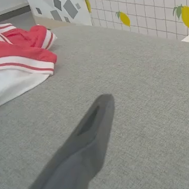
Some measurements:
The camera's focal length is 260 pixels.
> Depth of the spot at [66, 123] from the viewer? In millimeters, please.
275
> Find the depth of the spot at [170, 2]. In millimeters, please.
909
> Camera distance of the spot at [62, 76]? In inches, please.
14.2
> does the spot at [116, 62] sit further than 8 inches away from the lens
Yes.
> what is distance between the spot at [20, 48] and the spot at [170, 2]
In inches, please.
28.4
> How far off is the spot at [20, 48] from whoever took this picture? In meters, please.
0.361
